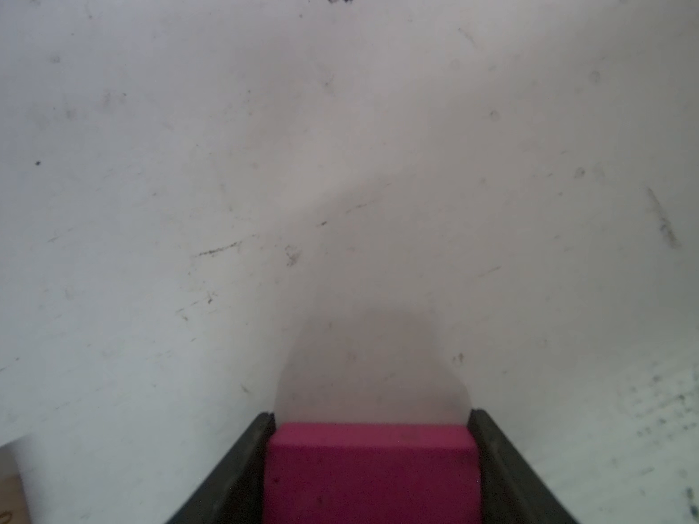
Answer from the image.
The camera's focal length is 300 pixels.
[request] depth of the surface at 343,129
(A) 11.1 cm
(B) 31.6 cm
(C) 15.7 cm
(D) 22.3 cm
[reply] A
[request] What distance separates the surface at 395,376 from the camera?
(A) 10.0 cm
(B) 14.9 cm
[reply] A
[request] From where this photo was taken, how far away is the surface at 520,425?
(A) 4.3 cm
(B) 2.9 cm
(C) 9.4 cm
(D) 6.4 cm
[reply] C
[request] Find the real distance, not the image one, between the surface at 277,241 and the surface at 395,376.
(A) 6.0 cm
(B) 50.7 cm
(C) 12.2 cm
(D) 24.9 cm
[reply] A
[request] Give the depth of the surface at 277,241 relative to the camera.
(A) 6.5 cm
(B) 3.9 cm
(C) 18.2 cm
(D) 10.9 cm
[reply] D
